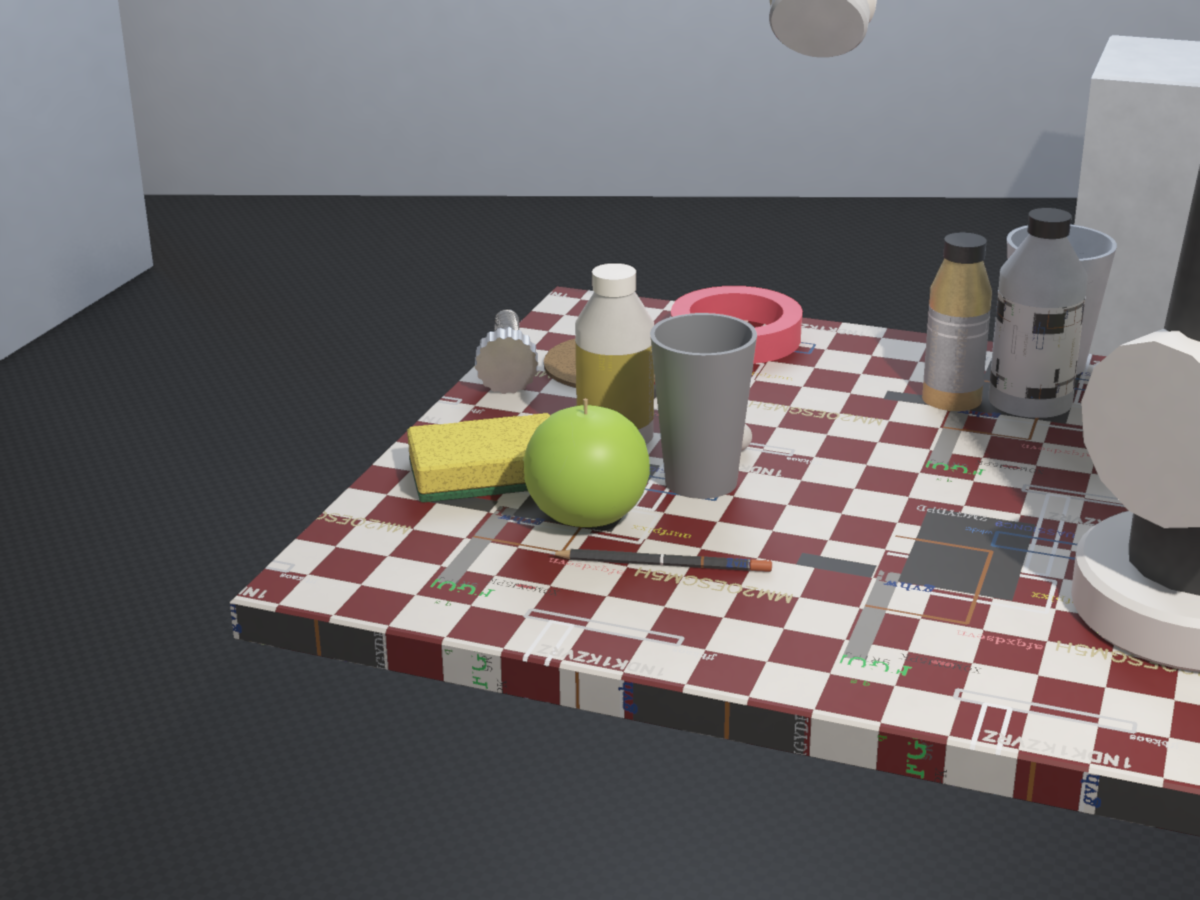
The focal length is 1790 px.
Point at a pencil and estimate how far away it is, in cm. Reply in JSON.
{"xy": [666, 560], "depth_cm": 113.3}
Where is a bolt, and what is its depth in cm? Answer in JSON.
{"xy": [506, 356], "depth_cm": 135.5}
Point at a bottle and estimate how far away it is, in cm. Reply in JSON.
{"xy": [616, 349], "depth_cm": 124.4}
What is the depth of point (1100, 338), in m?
2.717
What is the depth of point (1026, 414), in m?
1.323
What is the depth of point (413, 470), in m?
1.240
